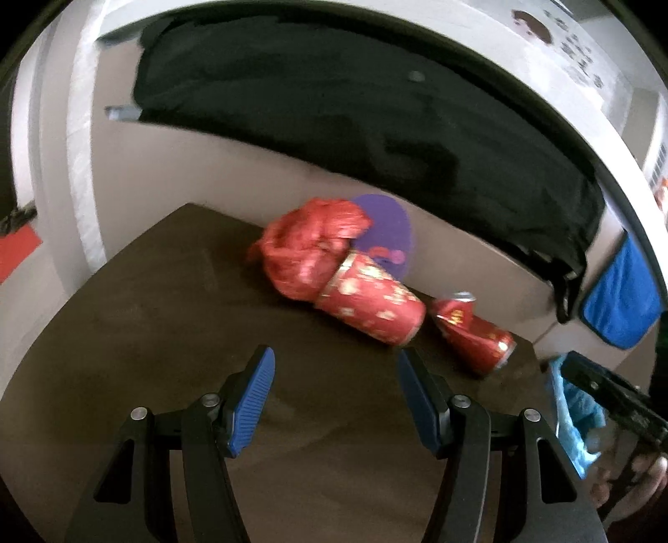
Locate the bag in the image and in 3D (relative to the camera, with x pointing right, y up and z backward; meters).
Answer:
[309,255], at (-0.021, 0.022, -0.208)

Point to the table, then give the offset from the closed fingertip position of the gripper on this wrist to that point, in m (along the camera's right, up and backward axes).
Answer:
(166, 334), offset (-0.130, -0.006, -0.035)

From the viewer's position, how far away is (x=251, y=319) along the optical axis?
0.208 metres

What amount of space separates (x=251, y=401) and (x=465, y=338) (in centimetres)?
22.2

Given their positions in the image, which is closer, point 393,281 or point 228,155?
point 393,281

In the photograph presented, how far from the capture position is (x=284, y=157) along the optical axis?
264 mm

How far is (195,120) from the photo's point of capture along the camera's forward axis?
24.0 centimetres

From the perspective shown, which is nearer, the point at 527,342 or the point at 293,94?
the point at 293,94

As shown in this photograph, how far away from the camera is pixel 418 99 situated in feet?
0.608

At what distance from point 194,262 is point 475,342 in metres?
0.293

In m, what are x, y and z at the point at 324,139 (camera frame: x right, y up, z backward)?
(-0.011, 0.140, -0.227)

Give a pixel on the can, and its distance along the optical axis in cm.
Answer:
[476,334], 23.4 cm

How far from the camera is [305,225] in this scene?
0.700 feet

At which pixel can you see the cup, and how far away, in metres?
[371, 304], 0.202 metres

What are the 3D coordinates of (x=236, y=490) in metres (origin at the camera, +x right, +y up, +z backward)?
(-0.059, -0.124, -0.107)

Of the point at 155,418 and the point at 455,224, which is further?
the point at 455,224

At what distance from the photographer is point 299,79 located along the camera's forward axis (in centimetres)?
19.4

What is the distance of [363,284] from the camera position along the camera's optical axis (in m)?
0.200

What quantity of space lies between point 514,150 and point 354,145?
0.559ft

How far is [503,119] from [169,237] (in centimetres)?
37.7

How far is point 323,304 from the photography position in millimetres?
209
